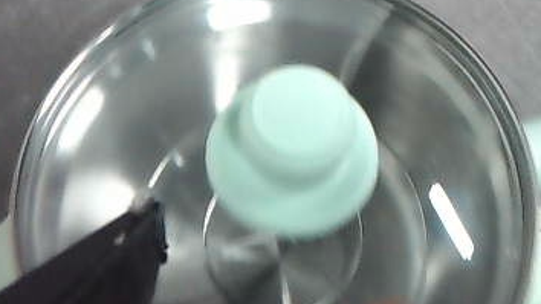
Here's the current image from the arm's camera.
Query: Please check if the green knob's width goes beyond 2.3 cm.
Result: yes
